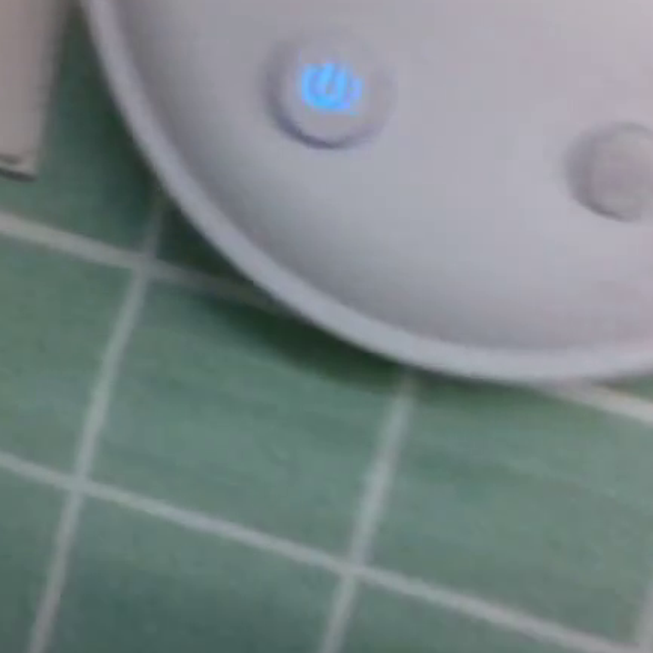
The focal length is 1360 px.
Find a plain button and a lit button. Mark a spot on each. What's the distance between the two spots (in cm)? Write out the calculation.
Plain button: at (623, 169), depth ≈ 19.0 cm
Lit button: at (328, 92), depth ≈ 19.4 cm
Offset across the image ≈ 4.2 cm
Depth offset = 19.4 − 19.0 = 0.4 cm
Straight-line distance = √(offset across the image² + depth offset²) = √(4.2² + 0.4²) = 4.2 cm
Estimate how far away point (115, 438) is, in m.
0.23
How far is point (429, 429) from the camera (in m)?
0.23
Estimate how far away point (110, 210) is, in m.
0.23
